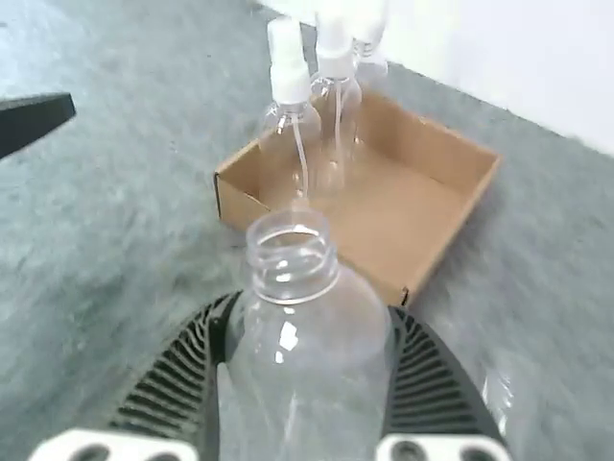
- quick q: the point at 381,214 farther from cam than the point at 149,81?
- No.
- quick q: the point at 274,324 farther from cam than the point at 560,234?
- No.
- quick q: the point at 111,309 farther from cam than the point at 257,315?
- Yes.
